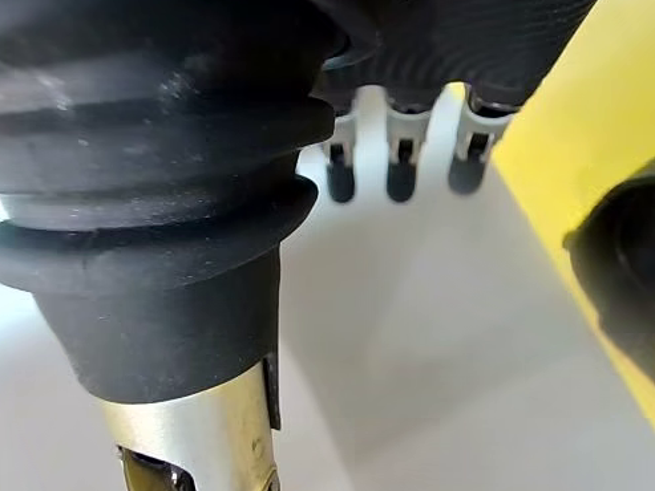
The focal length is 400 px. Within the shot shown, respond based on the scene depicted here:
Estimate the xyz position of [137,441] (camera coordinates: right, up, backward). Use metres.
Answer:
(-0.037, -0.039, -0.081)

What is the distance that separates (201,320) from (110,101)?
0.038 meters

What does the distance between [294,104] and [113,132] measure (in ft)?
0.081

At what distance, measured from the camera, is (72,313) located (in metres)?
0.066

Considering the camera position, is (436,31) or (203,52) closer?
(203,52)

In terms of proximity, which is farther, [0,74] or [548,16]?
[548,16]

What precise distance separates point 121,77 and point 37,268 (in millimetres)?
32

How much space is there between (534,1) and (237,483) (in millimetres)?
113

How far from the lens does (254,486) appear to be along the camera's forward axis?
0.317 feet

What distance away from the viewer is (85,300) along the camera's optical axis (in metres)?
0.064

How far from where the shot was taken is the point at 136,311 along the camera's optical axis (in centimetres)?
6.6

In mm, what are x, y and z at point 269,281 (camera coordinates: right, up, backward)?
(-11, -7, -80)

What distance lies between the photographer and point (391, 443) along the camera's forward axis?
0.392m

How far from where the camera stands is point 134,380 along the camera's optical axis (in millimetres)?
74

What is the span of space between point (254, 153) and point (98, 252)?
25mm

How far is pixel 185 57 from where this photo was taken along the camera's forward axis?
4.6 cm

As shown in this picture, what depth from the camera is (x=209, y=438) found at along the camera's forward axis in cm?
8.4

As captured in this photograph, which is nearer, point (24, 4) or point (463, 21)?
point (24, 4)

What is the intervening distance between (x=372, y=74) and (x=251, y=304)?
0.060 m

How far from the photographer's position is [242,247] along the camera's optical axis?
0.064 m

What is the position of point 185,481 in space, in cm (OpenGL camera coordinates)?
(-3.0, -5.0, -8.6)
